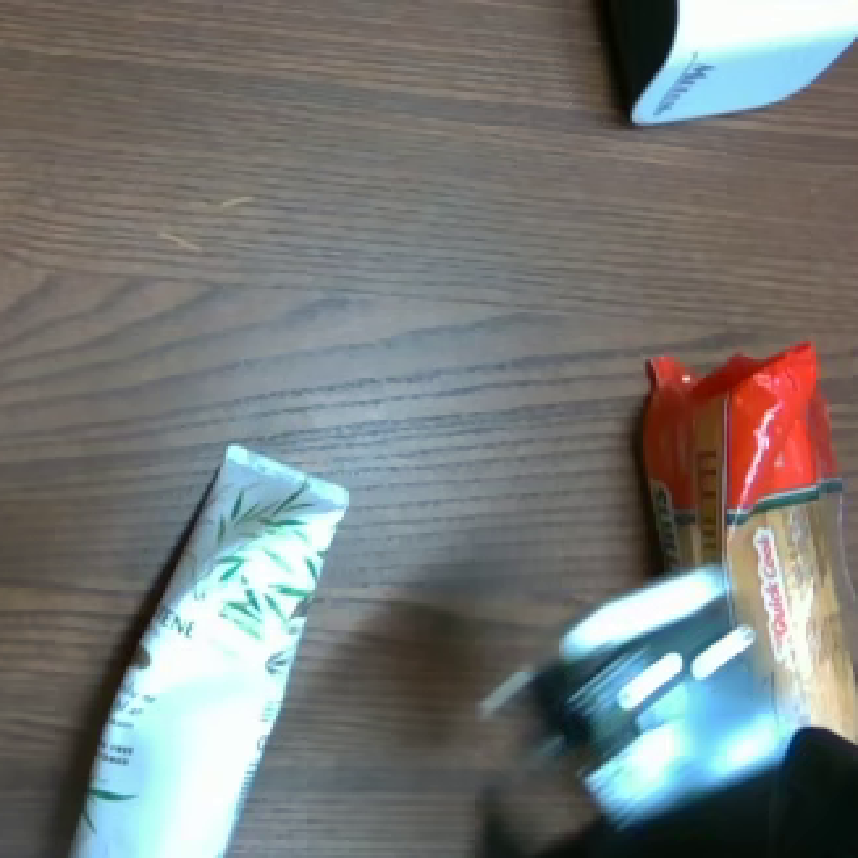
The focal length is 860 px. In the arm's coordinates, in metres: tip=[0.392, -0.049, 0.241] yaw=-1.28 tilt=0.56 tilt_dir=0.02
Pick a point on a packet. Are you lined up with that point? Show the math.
Packet: at (198, 699)
Going straight down, the gripper lands at: (211, 618)
Offset right in the picture ≈ -0.004 m
Offset up in the picture ≈ -0.028 m
Picture right, in the arm's axes = (cos(yaw), sin(yaw)) = (cos(-1.28), sin(-1.28)) = (0.287, -0.958)
Picture up, in the arm's axes = (-sin(yaw), cos(yaw)) = (0.958, 0.287)
Move = offset right · picture right + offset up · picture up = -0.004 · (0.287, -0.958) + (-0.028) · (0.958, 0.287) = (-0.028, -0.004) m
Target = tip + move = (0.392, -0.049) + (-0.028, -0.004) = (0.364, -0.053) m
Length of the move = √((-0.028)² + (-0.004)²) = 0.028 m
Lined up (within 0.02 m)? 0.028 ≥ 0.02, so no
